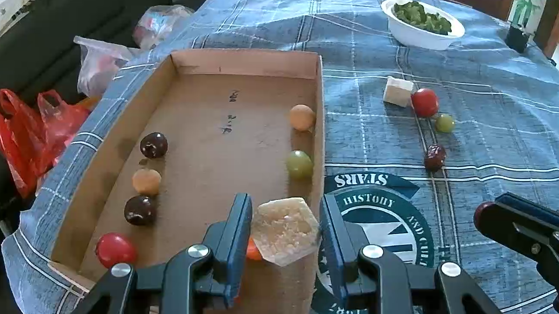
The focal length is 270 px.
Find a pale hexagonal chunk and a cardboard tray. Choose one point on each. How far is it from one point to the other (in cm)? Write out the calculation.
Pale hexagonal chunk: pixel (287, 233), depth ≈ 10.9 cm
Cardboard tray: pixel (246, 64), depth ≈ 32.5 cm
Offset across the image ≈ 14.0 cm
Depth offset = 32.5 − 10.9 = 21.6 cm
Total distance = √(offset across the image² + depth offset²) = √(14.0² + 21.6²) = 25.7 cm
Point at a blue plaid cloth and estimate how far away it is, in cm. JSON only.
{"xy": [482, 109], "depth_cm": 28.6}
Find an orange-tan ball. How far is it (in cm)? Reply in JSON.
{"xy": [146, 181], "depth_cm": 20.2}
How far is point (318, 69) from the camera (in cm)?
29.7
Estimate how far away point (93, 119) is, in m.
0.268
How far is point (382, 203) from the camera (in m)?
0.210
